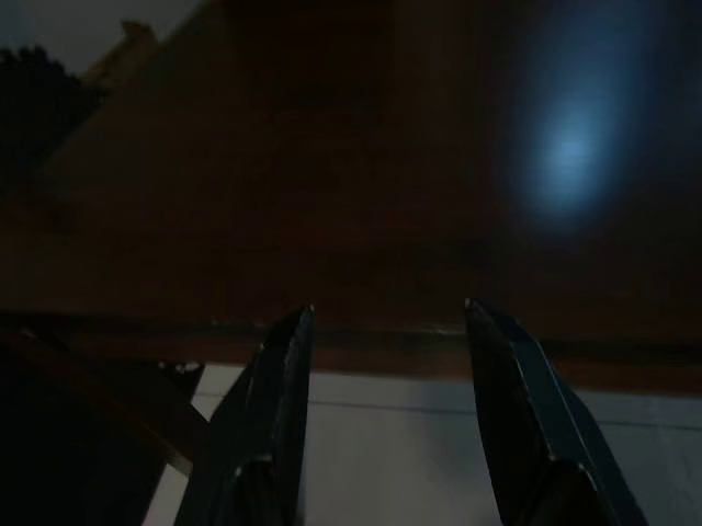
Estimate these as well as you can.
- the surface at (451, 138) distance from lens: 255 millimeters.
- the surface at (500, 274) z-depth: 183 millimeters.
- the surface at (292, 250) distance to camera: 211 millimeters.
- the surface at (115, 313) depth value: 203 millimeters.
